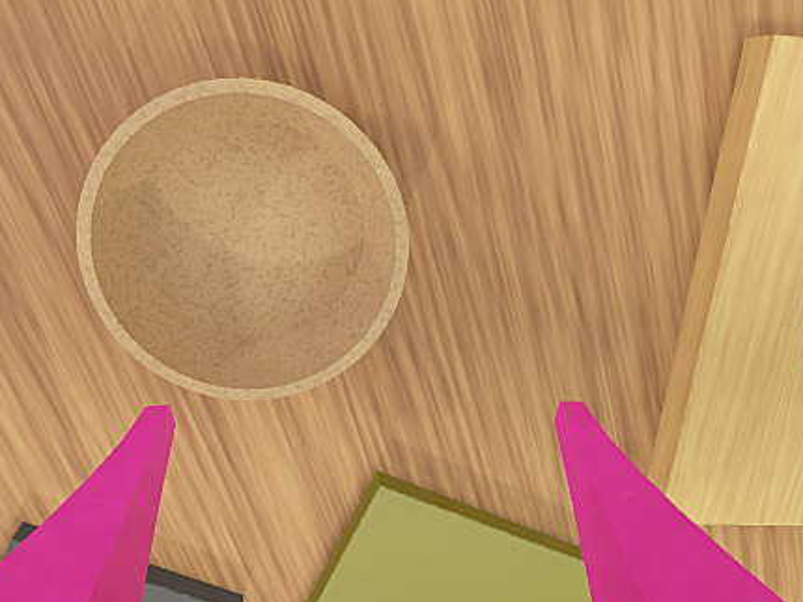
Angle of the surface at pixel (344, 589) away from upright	90°
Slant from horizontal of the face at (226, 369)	74°
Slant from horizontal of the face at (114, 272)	74°
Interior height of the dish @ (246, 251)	24 millimetres
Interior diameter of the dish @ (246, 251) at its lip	87 millimetres
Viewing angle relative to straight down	19°
